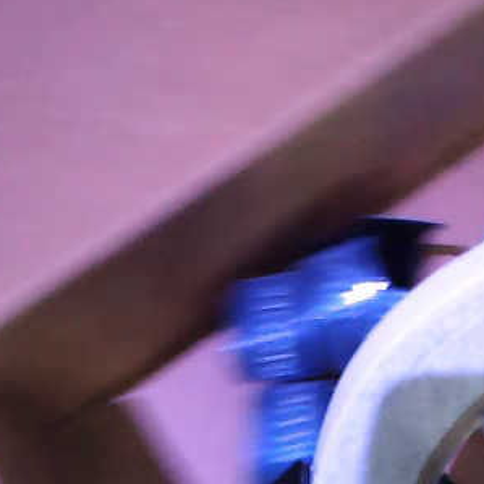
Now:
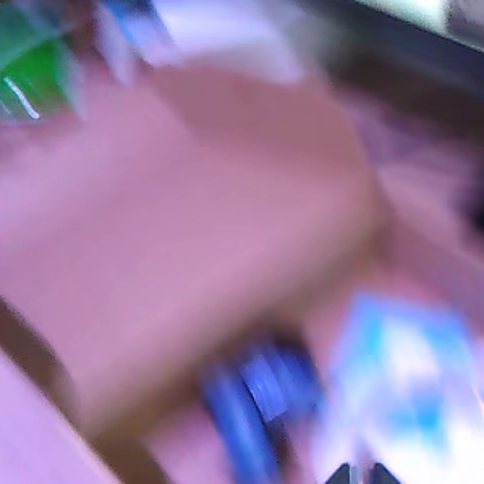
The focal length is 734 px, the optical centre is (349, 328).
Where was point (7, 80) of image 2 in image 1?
out of view
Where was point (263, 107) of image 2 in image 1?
out of view
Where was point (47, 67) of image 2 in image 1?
out of view
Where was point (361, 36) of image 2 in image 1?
out of view
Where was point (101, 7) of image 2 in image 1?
out of view
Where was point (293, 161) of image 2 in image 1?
out of view
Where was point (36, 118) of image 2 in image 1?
out of view
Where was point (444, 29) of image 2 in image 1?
out of view
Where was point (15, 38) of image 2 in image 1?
out of view
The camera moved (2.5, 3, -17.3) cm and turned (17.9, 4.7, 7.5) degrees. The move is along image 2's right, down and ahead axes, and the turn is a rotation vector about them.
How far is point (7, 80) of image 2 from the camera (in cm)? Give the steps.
Same point in image 1: out of view, so can't triangulate
Depth: about 54.0 cm
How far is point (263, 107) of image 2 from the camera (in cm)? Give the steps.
Same point in image 1: out of view, so can't triangulate
Depth: about 43.5 cm
